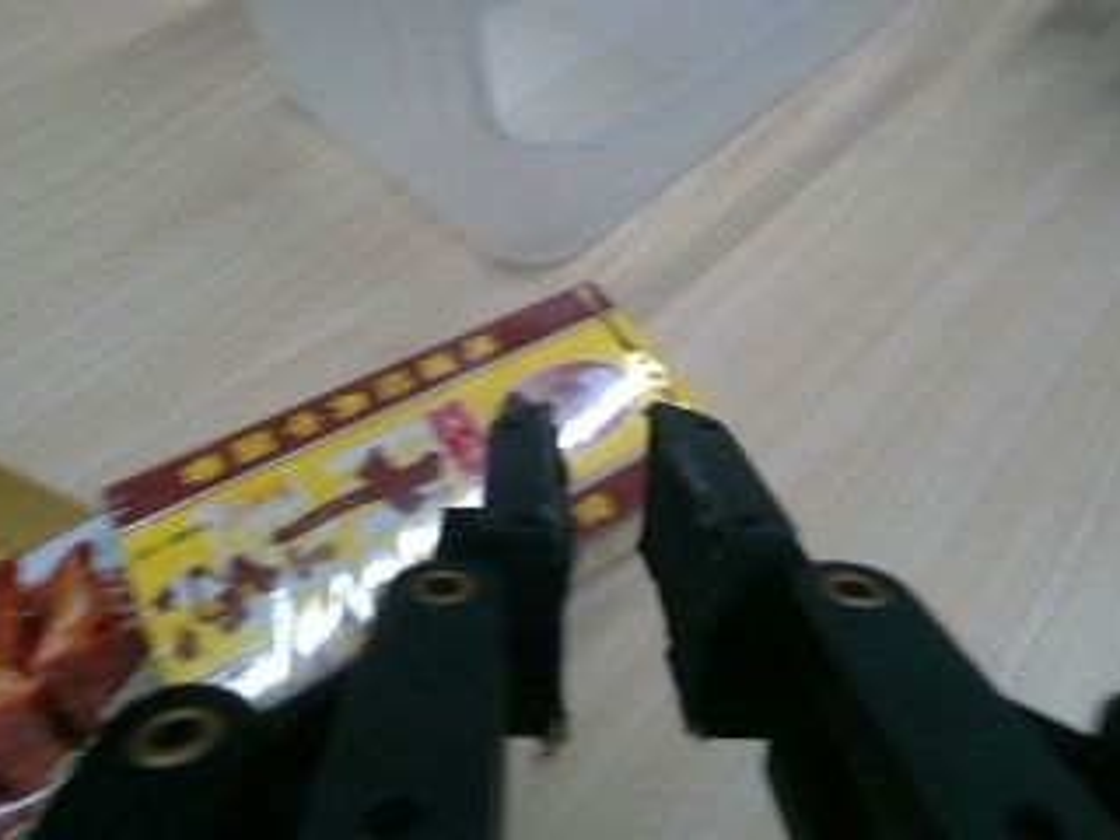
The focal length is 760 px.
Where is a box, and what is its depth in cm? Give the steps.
Position in the image: (285, 516)
Edge pixels: (142, 613), (676, 384)
Size in pixels = √((676 − 142)² + (613 − 384)²) = 581 px
Real size ≈ 11.9 cm
Depth = focal length × real size ÷ size in pixels = 760 × 11.9 ÷ 581 = 15.6 cm
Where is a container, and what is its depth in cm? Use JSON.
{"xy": [533, 106], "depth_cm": 25.7}
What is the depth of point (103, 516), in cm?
17.9
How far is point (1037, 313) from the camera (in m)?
0.221
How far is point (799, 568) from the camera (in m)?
0.074
